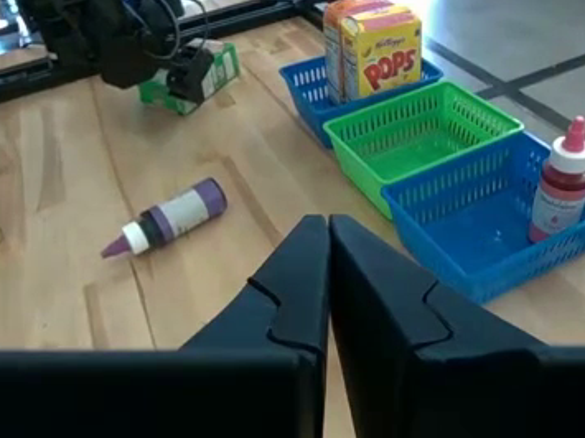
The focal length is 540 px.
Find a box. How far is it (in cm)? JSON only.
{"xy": [381, 40], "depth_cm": 52.8}
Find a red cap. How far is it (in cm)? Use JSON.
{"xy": [575, 132], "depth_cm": 37.6}
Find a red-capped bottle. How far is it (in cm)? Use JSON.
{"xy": [561, 196], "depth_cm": 39.7}
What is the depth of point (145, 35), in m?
0.485
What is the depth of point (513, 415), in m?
0.038
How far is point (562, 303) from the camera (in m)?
0.397
